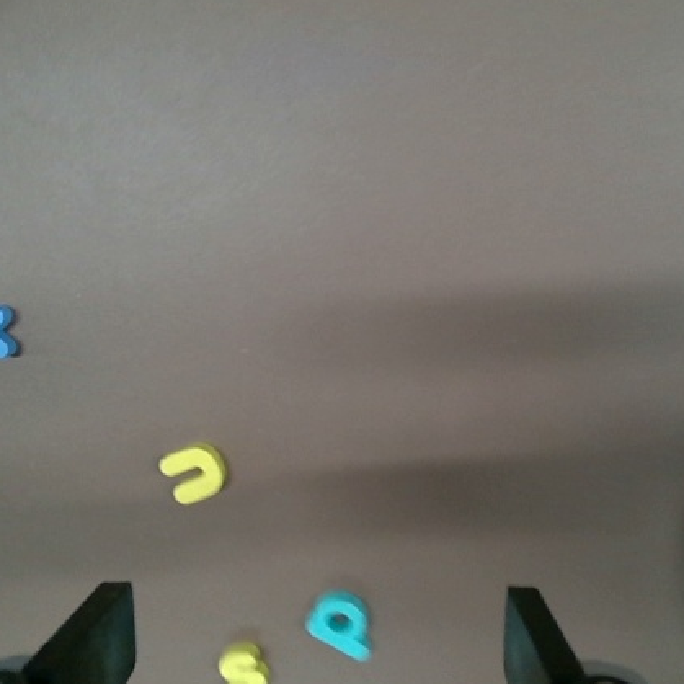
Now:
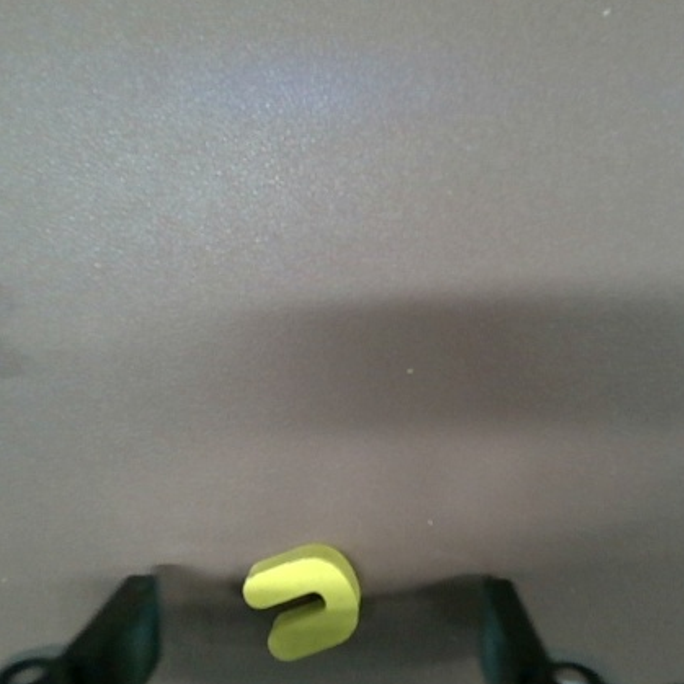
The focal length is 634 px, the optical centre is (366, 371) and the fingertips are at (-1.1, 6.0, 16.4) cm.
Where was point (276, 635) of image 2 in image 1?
[179, 490]
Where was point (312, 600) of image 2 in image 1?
[198, 471]
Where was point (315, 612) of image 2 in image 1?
[199, 477]
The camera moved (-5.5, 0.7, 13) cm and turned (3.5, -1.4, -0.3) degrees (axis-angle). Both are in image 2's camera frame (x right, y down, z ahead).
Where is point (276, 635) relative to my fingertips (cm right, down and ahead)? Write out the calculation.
Match in image 1: (179, 490)
Lens distortion: small
With the camera's turn undone = (179, 490) rotated by (-3.5, 1.4, 0.3) degrees = (193, 529)
Disparity in y = 529 - 635 = -106 px
Pixels from centre = 529 - 371 = 158 px
Depth = (focal length * move down - pixels from centre * move ahead) / disparity = (634 * 0.7 - 158 * 13) / (-106) = (443.8 - 2054) / (-106) = -1610.2 / (-106) = 15.2 cm
Right of the camera = (x - centre x) * depth / focal length = (276 - 366) * 15.2 / 634 = -2.2 cm
Down from the camera = (y - centre y) * depth / focal length = (635 - 371) * 15.2 / 634 = 6.3 cm
Offset = (right, down, depth) - fingertips = (-2.2, 6.3, 15.2) - (-1.1, 6.0, 16.4) = (-1.1, 0.3, -1.2) cm
If I closed now, would that point be between the fingertips? yes
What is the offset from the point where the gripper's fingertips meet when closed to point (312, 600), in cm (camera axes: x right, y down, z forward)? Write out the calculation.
Match in image 1: (198, 471)
Lens distortion: small
With the camera's turn undone = (198, 471) rotated by (-3.5, 1.4, 0.3) degrees = (212, 510)
Disparity in x = 212 - 312 = -100 px
Pixels from centre = 212 - 366 = -154 px
Depth = (focal length * move right - pixels from centre * move ahead) / disparity = (634 * (-5.5) - (-154) * 13) / (-100) = (-3487 - (-2002)) / (-100) = -1485 / (-100) = 14.8 cm
Right of the camera = (x - centre x) * depth / focal length = (312 - 366) * 14.8 / 634 = -1.3 cm
Down from the camera = (y - centre y) * depth / focal length = (600 - 371) * 14.8 / 634 = 5.3 cm
Offset = (right, down, depth) - fingertips = (-1.3, 5.3, 14.8) - (-1.1, 6.0, 16.4) = (-0.2, -0.7, -1.6) cm
If I closed now, would that point be between the fingertips? yes
